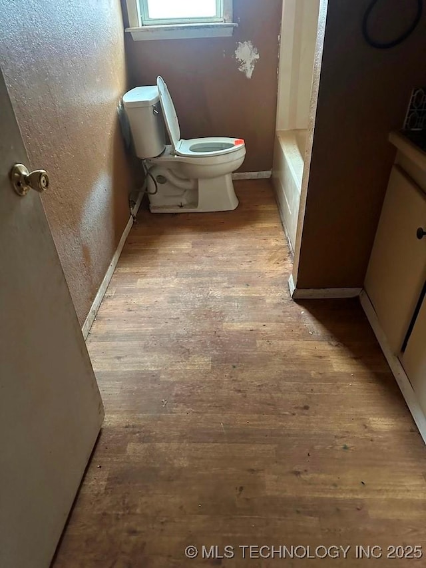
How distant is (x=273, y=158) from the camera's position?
3.18 meters

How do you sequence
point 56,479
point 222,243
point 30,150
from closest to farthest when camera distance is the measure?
point 56,479 < point 30,150 < point 222,243

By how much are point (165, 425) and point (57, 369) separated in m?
0.53

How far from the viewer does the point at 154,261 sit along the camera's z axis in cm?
236

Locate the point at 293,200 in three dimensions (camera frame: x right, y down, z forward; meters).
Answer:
(0.48, -0.50, 2.37)

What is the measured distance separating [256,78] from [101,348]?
2.21 m

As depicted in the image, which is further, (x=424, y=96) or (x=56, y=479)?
(x=424, y=96)

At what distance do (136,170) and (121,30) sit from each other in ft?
2.88

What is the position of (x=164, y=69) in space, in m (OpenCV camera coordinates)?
(-0.34, -1.52, 2.82)

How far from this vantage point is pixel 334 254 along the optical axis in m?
1.89

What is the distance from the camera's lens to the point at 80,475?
1.30 metres

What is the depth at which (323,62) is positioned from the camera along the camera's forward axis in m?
1.44

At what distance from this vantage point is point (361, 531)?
1.17 m

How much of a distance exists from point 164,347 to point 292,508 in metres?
0.83

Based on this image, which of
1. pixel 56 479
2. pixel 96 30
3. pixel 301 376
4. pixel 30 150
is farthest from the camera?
pixel 96 30

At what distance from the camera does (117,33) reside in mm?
2461

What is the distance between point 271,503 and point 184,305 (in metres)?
1.02

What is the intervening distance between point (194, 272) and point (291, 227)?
648 mm

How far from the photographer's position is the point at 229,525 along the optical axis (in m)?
1.20

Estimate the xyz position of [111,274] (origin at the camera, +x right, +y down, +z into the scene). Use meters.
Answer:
(-0.57, -0.06, 2.24)

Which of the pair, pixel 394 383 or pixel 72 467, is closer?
pixel 72 467

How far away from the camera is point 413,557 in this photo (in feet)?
3.64

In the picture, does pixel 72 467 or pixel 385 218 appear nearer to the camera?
pixel 72 467
